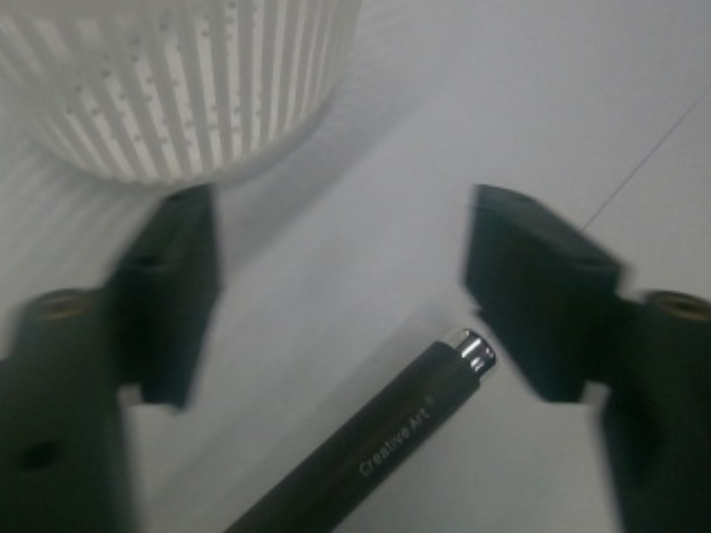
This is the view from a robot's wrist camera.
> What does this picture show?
A robot gripper's two dark fingers are open above a pale surface, with a black pen-like object marked "Creative Art" and a white slotted plastic container nearby.
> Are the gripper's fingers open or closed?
The gripper's fingers are open.
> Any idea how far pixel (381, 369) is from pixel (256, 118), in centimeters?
8.9 centimetres
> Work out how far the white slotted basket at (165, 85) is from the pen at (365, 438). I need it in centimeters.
10.4 centimetres
